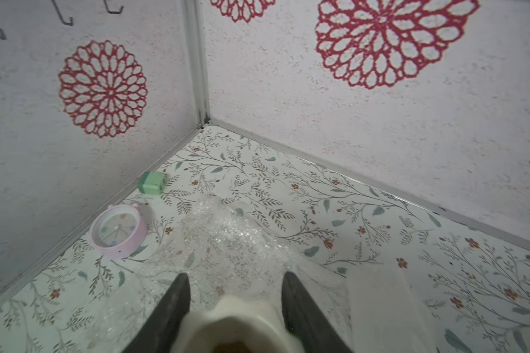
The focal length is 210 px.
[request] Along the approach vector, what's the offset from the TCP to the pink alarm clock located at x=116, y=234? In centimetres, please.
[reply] About 20.2 cm, forward only.
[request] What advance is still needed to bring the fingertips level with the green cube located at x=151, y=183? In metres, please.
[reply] That'd be 0.303 m.
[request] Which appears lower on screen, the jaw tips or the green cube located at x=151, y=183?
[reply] In the image, the jaw tips appear lower than the green cube located at x=151, y=183.
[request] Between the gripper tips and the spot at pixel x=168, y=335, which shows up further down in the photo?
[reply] In the photo, the spot at pixel x=168, y=335 appears further down.
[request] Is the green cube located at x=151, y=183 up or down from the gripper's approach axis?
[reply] In the tool frame, the vertical direction toward the green cube located at x=151, y=183 is down.
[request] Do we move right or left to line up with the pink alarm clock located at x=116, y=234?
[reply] left
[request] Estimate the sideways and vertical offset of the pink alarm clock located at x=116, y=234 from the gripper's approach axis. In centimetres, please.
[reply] Move the gripper 20.6 cm to the left and 16.6 cm down.
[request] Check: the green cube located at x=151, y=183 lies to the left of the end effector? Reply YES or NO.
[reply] YES.
